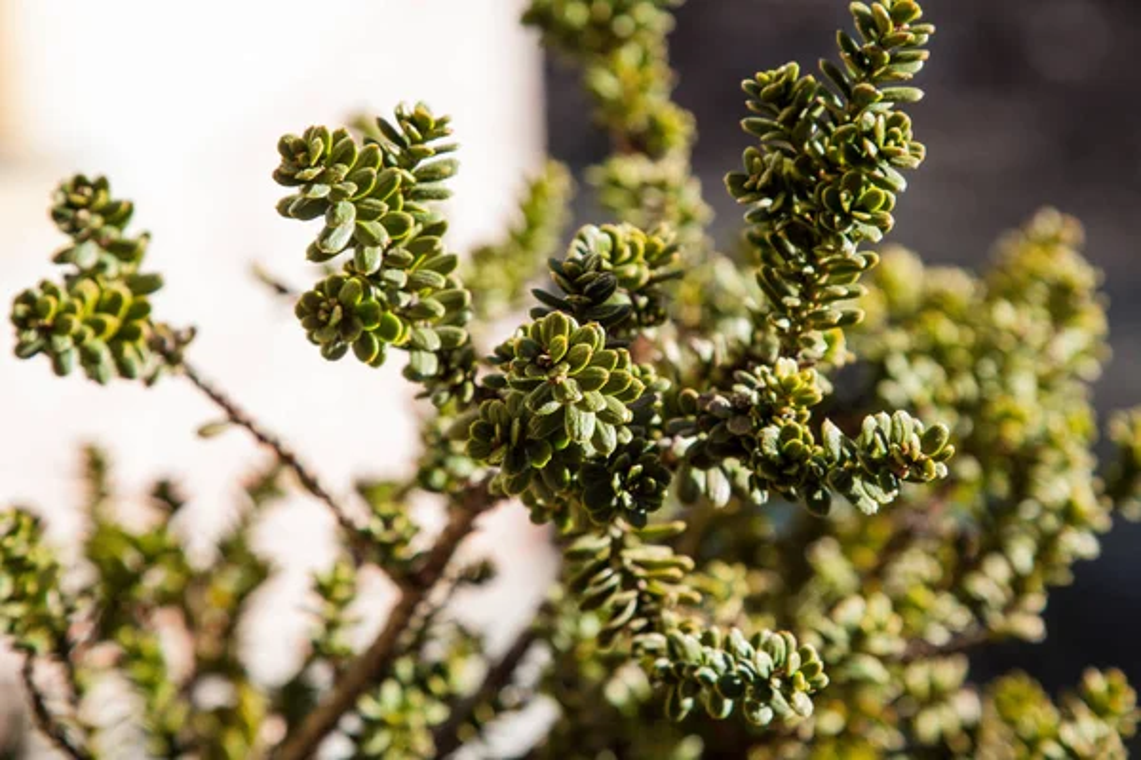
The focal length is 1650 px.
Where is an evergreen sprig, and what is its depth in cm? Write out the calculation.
Pixel: (381, 244)
Edges: (347, 130), (438, 403)
Apparent size = √((438 - 347)² + (403 - 130)²) = 288 px
True size ≈ 5.1 cm
Depth = focal length × true size / apparent size = 1650 × 5.1 / 288 = 29.2 cm
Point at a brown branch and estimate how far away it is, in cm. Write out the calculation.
Pixel: (278, 453)
Edges: (177, 356), (367, 553)
Apparent size = √((367 - 177)² + (553 - 356)²) = 274 px
True size ≈ 5.6 cm
Depth = focal length × true size / apparent size = 1650 × 5.6 / 274 = 33.7 cm
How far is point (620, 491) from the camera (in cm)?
29.2
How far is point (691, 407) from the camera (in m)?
0.310
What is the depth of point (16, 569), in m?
0.352
